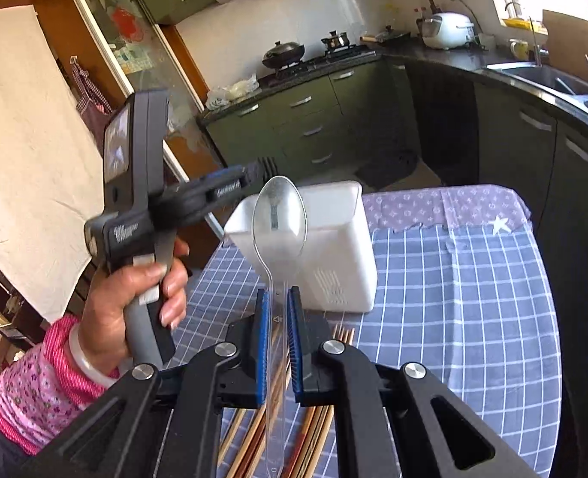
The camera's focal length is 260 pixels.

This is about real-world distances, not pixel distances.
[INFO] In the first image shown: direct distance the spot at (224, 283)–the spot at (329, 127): 150.6 cm.
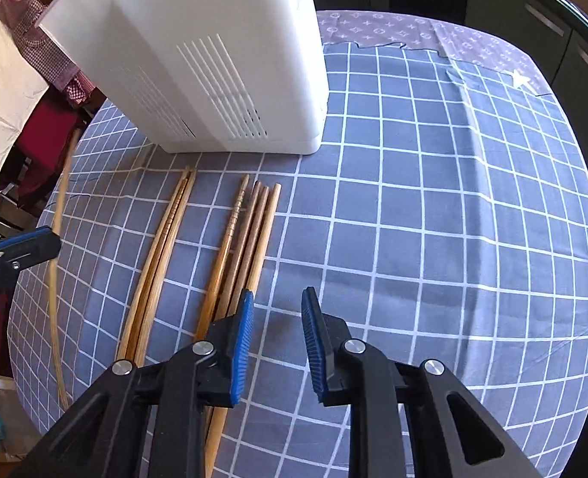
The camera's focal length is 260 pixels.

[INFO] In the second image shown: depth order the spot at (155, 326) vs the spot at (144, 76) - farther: The spot at (155, 326).
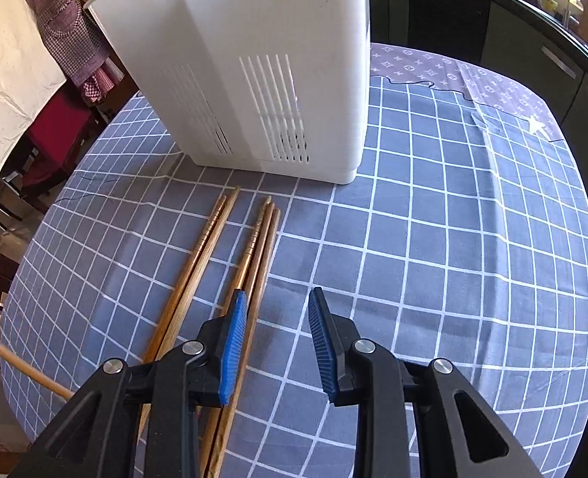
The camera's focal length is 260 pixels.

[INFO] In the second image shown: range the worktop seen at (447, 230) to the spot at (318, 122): 9.6 cm.
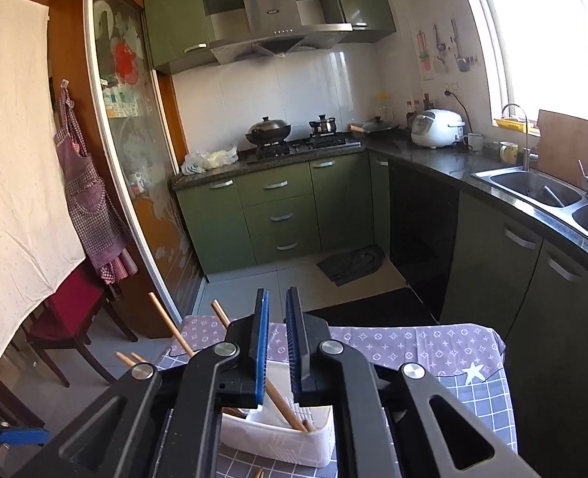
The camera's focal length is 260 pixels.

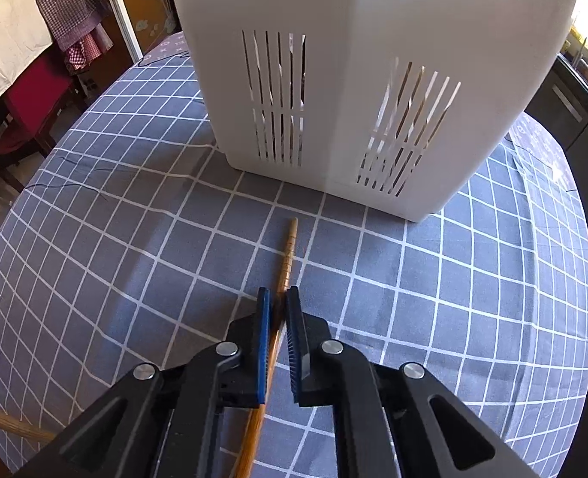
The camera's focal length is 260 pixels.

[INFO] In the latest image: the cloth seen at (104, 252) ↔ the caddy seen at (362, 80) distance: 16.9 cm.
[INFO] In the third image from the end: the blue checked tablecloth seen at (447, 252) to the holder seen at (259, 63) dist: 14.7 cm.
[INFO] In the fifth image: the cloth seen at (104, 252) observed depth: 13.7 cm.
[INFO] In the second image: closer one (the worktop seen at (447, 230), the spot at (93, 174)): The worktop seen at (447, 230).
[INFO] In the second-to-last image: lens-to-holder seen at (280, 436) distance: 16.4 cm.
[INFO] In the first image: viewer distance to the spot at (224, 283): 46.6 cm.
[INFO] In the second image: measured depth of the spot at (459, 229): 13.2 cm.
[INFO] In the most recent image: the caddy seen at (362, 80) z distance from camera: 7.8 cm.
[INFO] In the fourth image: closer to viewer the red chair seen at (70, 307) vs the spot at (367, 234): The red chair seen at (70, 307).
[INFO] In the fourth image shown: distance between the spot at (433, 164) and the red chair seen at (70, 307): 179.6 cm.
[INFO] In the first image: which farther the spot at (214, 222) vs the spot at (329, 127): The spot at (329, 127).
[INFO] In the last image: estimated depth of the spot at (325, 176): 13.8 cm.
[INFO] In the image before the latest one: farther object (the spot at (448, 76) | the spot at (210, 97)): The spot at (210, 97).
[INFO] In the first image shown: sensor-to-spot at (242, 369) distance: 7.5 cm.
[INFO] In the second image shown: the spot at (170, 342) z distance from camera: 14.2 cm.
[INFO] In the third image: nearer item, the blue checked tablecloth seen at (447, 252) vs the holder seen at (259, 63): The holder.
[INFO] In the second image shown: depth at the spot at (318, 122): 14.0 cm.
